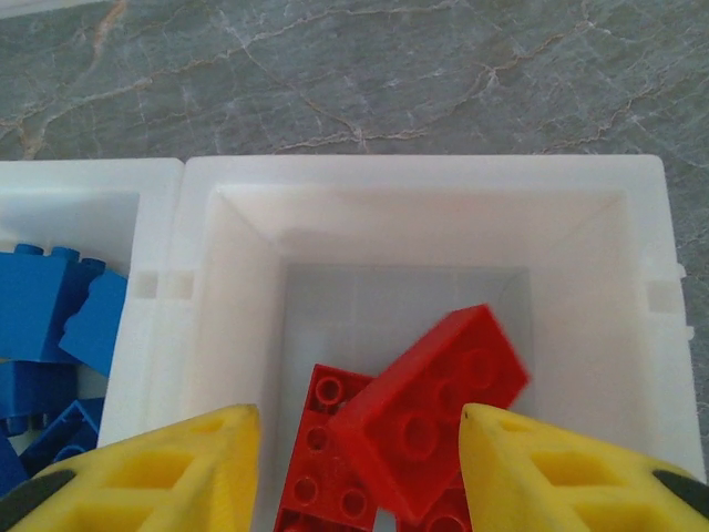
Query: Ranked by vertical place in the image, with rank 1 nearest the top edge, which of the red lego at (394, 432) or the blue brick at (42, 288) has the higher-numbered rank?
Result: the red lego
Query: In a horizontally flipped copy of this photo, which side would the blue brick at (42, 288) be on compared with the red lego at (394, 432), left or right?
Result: right
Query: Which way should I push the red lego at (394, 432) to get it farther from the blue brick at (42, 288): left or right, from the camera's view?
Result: right
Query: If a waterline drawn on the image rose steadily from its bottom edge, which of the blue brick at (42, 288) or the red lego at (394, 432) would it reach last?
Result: the blue brick
